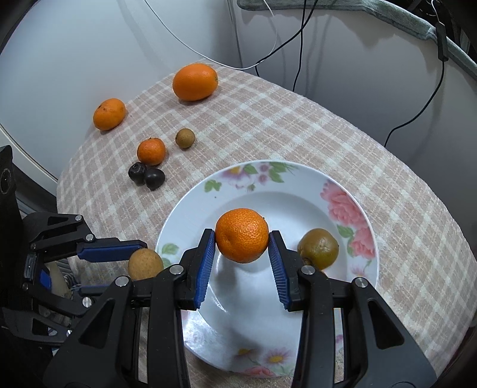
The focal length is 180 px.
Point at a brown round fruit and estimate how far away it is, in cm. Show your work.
Position in the image: (185, 138)
Endpoints: (177, 146), (192, 131)
Size in pixels = √((192 − 177)² + (146 − 131)²) = 21 px
Real size ≈ 2.6 cm
Depth = focal length × real size ÷ size in pixels = 180 × 2.6 ÷ 21 = 22.3 cm
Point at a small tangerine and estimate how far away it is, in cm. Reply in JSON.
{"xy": [151, 151], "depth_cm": 20.4}
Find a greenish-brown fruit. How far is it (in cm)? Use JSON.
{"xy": [318, 248], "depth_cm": 11.9}
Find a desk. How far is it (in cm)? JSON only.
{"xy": [298, 125], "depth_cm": 22.2}
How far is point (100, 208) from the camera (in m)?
0.204
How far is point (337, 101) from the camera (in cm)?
34.5
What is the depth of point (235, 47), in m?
0.433
